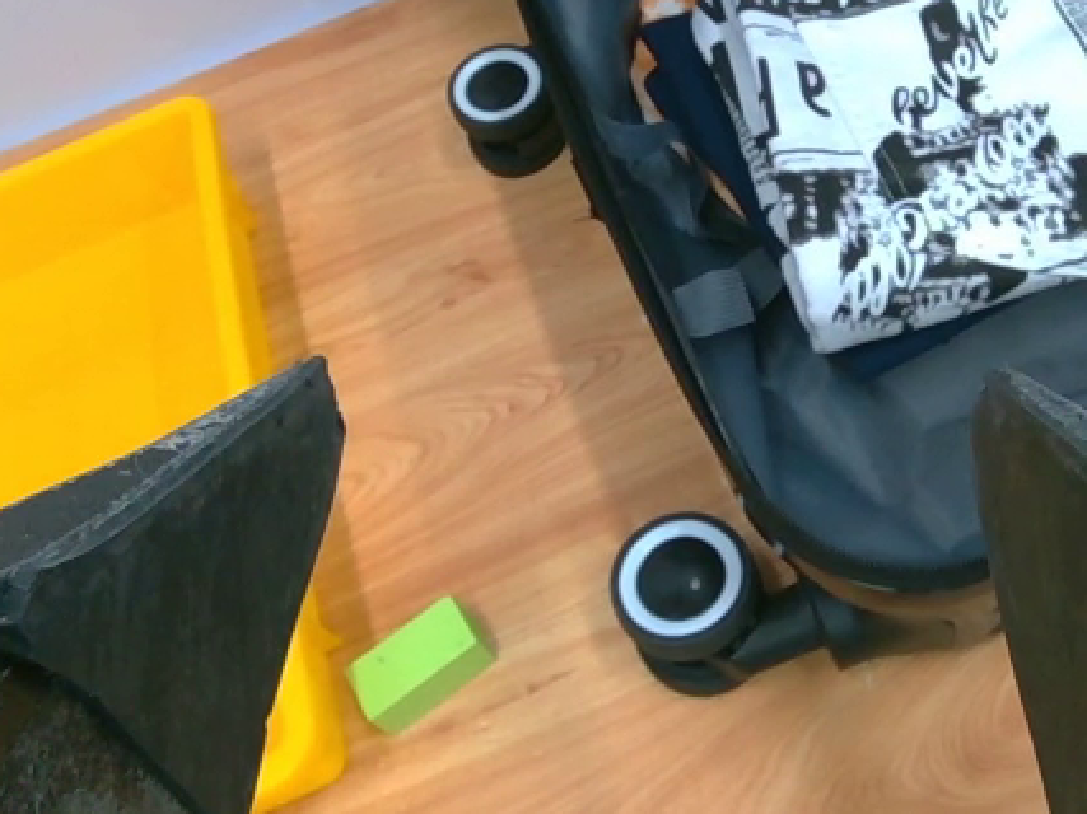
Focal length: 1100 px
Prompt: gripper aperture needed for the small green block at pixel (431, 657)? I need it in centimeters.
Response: It measures about 3.2 centimeters.

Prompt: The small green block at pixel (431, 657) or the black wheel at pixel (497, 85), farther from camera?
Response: It would be the black wheel.

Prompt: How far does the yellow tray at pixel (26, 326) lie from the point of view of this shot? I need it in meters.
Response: 0.599 meters, roughly.

